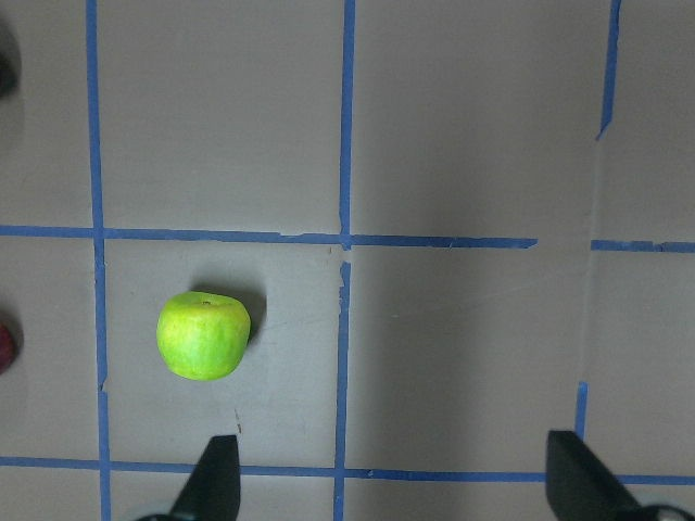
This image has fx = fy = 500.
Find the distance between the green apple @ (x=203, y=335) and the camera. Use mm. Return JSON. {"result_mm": 423}
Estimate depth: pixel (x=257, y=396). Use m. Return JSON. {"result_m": 0.503}
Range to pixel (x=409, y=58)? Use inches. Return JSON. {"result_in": 18.2}
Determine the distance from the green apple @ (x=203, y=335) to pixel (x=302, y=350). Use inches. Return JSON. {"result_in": 4.3}
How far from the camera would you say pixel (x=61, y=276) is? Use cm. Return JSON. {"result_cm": 49.0}
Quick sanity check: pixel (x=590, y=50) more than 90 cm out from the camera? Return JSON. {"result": false}
